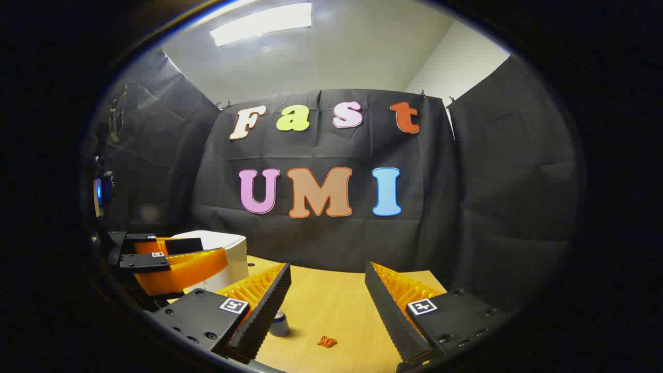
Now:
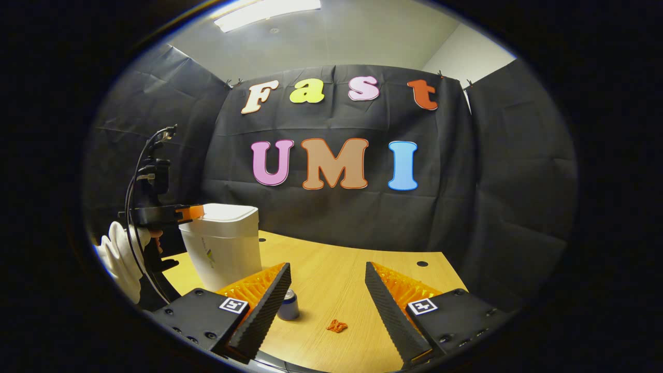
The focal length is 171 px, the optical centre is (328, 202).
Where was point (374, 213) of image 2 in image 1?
[360, 238]
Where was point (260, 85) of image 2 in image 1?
[248, 109]
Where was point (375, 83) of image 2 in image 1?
[358, 108]
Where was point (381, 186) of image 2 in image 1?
[366, 213]
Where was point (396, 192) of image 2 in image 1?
[380, 218]
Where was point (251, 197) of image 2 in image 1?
[240, 225]
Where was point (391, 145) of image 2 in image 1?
[375, 172]
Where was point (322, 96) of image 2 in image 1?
[307, 124]
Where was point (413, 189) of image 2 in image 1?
[397, 214]
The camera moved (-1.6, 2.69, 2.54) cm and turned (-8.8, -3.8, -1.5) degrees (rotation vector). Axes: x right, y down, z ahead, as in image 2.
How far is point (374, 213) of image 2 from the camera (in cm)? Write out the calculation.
Same point in image 1: (360, 238)
Lens distortion: small
Corrected for the turn = (360, 238) rotated by (8.8, 3.8, 1.5) degrees = (371, 213)
Shift in x = 371 - 374 = -3 px, too small to triangulate
Depth ≈ 85.7 cm
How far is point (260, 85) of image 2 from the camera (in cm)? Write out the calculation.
Same point in image 1: (248, 109)
Lens distortion: too large to triangulate
Depth ≈ 95.8 cm
